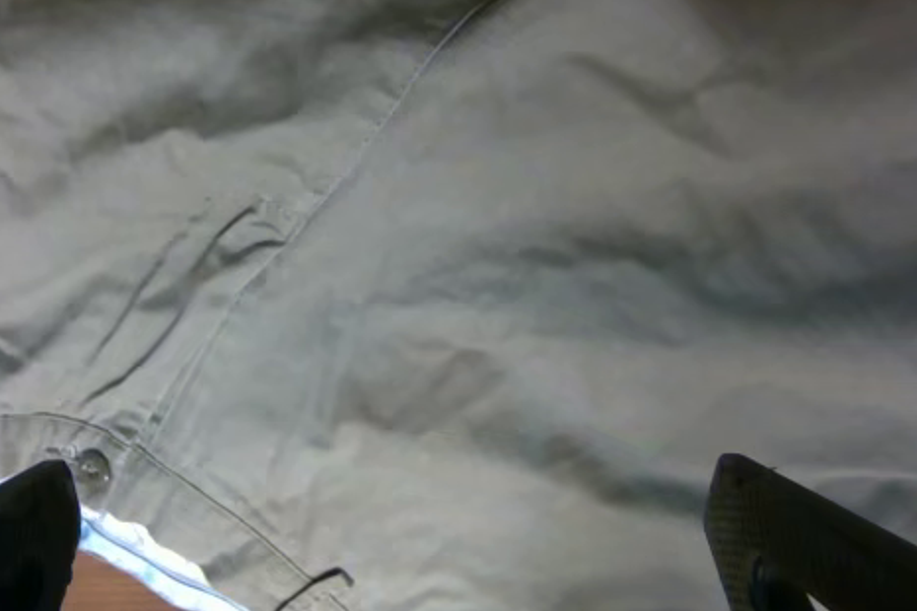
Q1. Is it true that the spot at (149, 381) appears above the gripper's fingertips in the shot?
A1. Yes.

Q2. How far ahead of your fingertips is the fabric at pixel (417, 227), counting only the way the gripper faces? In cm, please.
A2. Something like 13.7 centimetres.

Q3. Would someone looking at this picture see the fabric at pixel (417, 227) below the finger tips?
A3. No.

